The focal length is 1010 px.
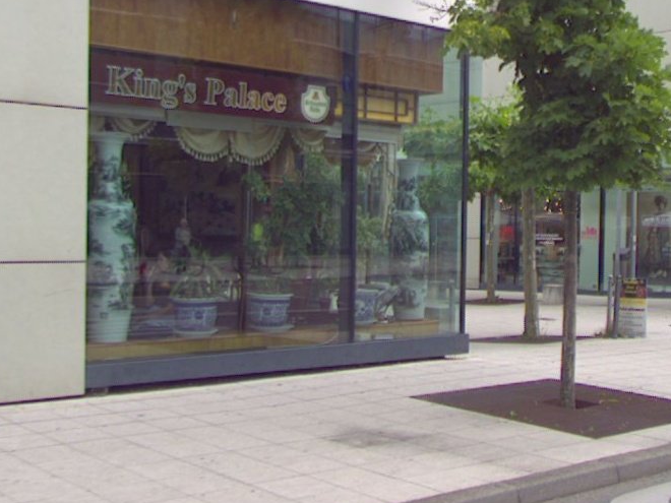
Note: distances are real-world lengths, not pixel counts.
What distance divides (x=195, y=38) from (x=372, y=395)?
3556 mm

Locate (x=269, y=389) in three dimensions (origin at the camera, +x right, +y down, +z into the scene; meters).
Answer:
(-0.58, 1.18, 9.00)

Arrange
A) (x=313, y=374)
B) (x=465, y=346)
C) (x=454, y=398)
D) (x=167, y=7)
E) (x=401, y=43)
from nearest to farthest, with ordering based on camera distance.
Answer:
(x=454, y=398) < (x=167, y=7) < (x=313, y=374) < (x=401, y=43) < (x=465, y=346)

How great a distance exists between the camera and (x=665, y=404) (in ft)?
28.1

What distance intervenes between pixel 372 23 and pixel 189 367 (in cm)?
410

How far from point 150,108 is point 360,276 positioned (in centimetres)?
387

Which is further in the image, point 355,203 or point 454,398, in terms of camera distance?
point 355,203

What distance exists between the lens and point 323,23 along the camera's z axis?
10.3 metres

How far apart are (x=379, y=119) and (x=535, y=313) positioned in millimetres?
10404

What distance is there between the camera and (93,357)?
28.8 feet

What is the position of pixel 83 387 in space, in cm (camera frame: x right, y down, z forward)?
(-209, 110, 847)

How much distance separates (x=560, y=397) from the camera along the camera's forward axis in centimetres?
891

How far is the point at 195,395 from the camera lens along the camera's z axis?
8.61 metres

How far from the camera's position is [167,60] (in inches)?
360

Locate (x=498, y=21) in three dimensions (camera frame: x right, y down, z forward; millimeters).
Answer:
(1250, -1694, 7673)

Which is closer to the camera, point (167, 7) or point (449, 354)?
point (167, 7)

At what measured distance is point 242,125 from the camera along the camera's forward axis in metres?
10.0

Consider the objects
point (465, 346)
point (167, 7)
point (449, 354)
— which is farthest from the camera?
point (465, 346)

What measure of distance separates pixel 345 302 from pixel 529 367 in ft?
6.75

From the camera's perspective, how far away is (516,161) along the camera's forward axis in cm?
826

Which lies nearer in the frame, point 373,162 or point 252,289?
point 252,289

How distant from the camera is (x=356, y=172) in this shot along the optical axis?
39.5 ft

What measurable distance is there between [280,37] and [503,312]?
12.1 meters
